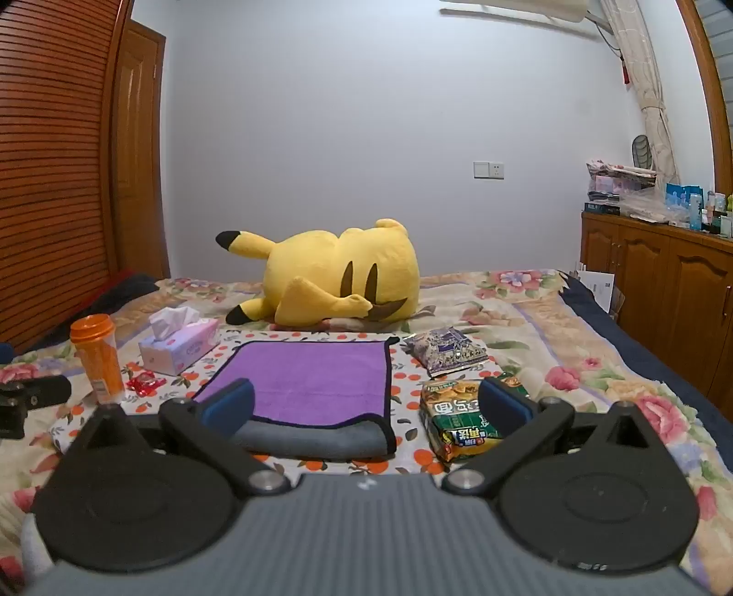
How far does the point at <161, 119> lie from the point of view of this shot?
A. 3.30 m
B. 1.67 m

B.

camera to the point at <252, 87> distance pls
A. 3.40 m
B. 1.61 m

B.

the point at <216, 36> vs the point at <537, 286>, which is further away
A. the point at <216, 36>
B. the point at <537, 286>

A.

